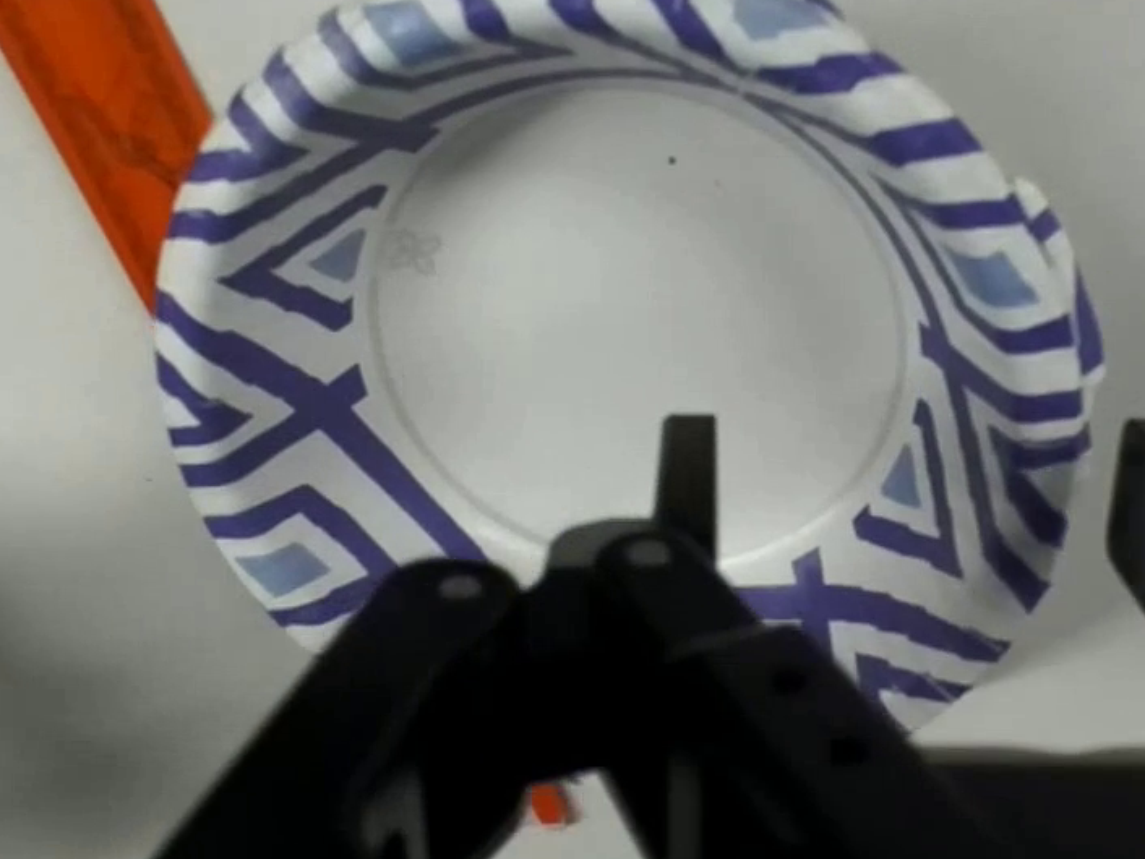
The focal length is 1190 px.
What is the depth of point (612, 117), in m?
0.203
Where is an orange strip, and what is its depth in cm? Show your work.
Location: (80, 55)
Edge pixels: (36, 113), (173, 35)
Size in the image = √((173 − 36)² + (113 − 35)²) = 158 px
Actual size ≈ 2.9 cm
Depth = focal length × actual size / size in the image = 1190 × 2.9 / 158 = 21.8 cm
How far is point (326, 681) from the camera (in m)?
0.103
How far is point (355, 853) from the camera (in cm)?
8.3
